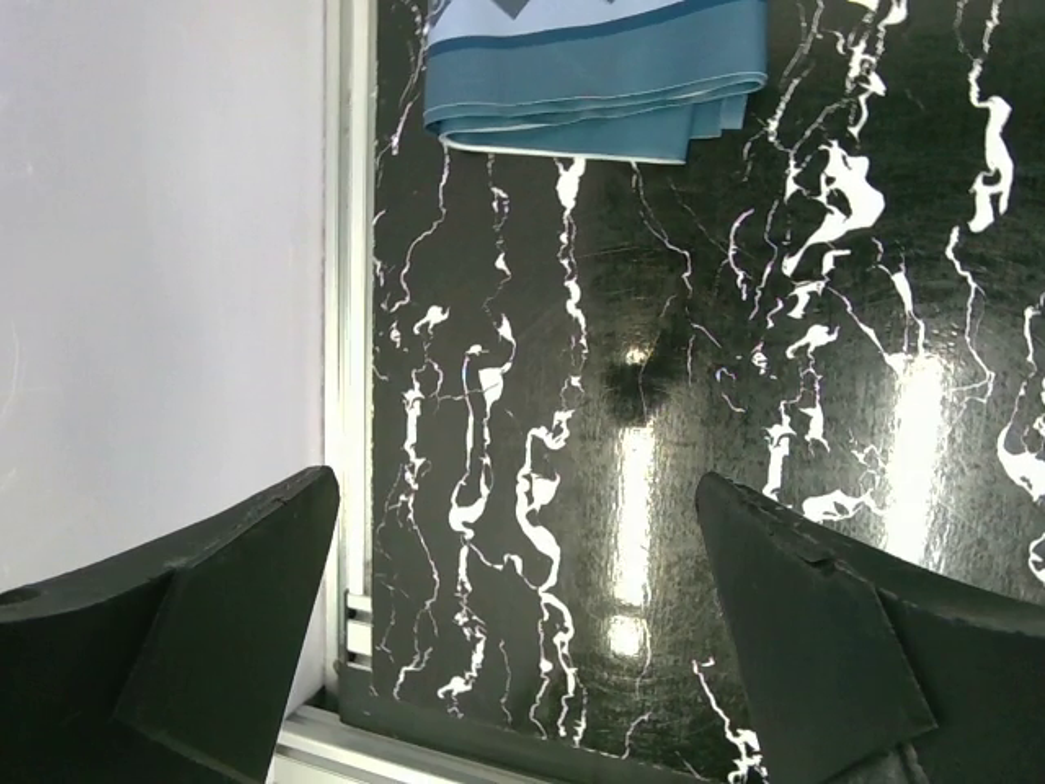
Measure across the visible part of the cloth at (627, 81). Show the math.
Real size ≈ 15.3 cm
Edges: (426, 81), (764, 81)
Size in pixels = 764 − 426 = 338 px
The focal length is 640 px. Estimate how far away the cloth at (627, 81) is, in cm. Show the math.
Distance from the camera = focal length × real size / size in pixels = 640 × 15.3 / 338 = 29.0 cm
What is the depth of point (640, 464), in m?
0.32
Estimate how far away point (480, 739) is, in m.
0.37
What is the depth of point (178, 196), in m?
0.30
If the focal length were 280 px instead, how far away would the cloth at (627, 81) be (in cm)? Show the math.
Distance from the camera = focal length × real size / size in pixels = 280 × 15.3 / 338 = 12.7 cm
